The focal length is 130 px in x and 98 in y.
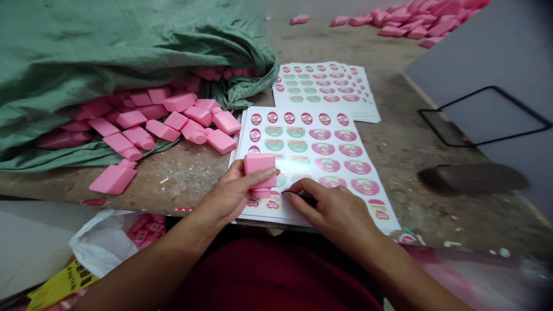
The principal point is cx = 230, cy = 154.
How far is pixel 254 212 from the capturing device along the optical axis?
220 millimetres

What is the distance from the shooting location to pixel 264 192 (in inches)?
7.84

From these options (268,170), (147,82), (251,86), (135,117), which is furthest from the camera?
(251,86)

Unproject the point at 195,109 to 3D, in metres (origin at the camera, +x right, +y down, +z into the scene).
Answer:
(-0.082, -0.143, 0.320)

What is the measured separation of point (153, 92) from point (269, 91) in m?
0.318

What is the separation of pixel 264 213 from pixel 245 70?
1.517 feet

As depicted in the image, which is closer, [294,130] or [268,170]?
[268,170]

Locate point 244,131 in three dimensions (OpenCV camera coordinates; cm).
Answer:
(3.3, -7.2, 30.7)

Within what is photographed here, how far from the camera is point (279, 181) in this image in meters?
0.242

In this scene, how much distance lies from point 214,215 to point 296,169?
0.180 metres

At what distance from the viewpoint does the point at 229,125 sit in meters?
0.301

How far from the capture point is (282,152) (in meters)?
0.273

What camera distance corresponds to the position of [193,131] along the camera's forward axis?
27.5 centimetres

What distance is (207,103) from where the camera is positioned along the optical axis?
1.066 ft

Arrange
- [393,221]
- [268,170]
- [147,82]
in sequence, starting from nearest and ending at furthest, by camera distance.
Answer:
1. [268,170]
2. [393,221]
3. [147,82]

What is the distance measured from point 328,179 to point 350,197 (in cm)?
8.0

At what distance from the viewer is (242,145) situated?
11.32 inches

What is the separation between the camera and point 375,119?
0.346 meters

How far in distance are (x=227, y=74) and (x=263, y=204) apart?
450 mm

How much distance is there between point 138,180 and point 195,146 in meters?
0.156

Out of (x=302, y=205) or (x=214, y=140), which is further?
(x=214, y=140)

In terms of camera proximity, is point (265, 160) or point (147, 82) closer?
point (265, 160)

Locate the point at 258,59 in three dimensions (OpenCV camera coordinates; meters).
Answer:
(0.064, -0.290, 0.308)
